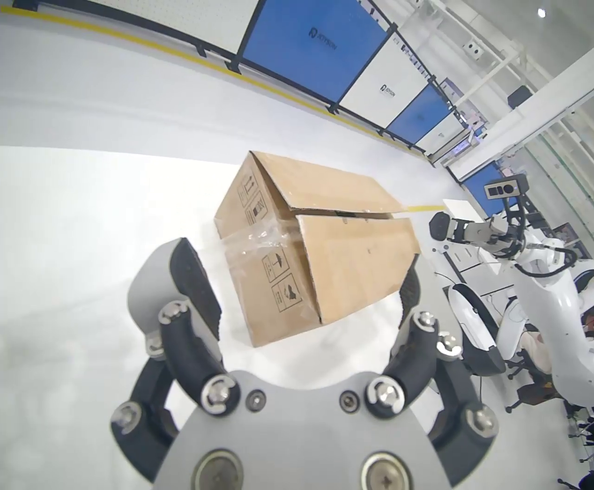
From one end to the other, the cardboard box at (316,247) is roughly 34.1 cm.
